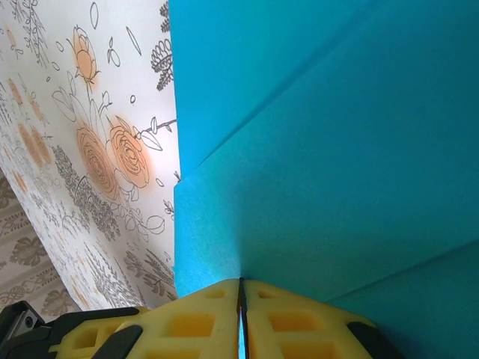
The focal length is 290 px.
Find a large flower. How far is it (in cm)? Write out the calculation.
Location: (95, 158)
Edges: (82, 128), (113, 200)
Span in the image = sqrt((113 - 82)**2 + (200 - 128)**2) = 78 px
Physical span ~ 3.8 cm
Distance from the camera = focal length * physical span / span in the image = 290 * 3.8 / 78 = 14.1 cm
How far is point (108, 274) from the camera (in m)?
0.241
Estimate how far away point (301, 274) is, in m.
0.072
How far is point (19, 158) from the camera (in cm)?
32.1
